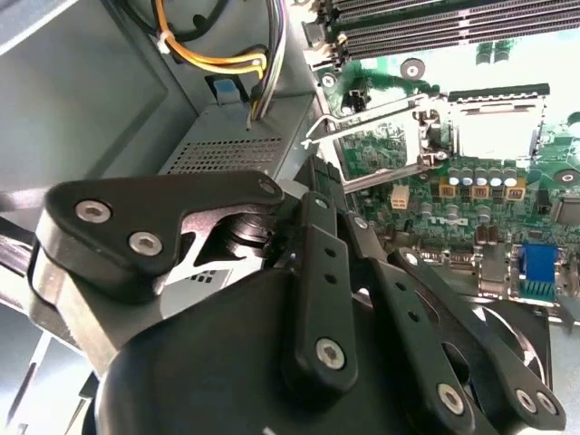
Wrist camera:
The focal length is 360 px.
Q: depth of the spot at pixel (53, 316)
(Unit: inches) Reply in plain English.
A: That's 3.3in.
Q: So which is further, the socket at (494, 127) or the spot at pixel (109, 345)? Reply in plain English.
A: Farther: the socket at (494, 127)
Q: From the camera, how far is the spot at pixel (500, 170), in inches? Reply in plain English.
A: Maybe 8.0in.
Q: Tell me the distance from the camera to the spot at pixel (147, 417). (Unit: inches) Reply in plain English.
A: The spot at pixel (147, 417) sits about 2.0in away.
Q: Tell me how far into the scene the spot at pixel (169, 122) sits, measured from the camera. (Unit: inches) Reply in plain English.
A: I'd say 9.6in.
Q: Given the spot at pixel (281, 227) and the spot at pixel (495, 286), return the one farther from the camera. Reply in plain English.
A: My answer is the spot at pixel (495, 286).
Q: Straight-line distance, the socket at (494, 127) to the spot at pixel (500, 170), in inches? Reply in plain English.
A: It's about 1.5in.
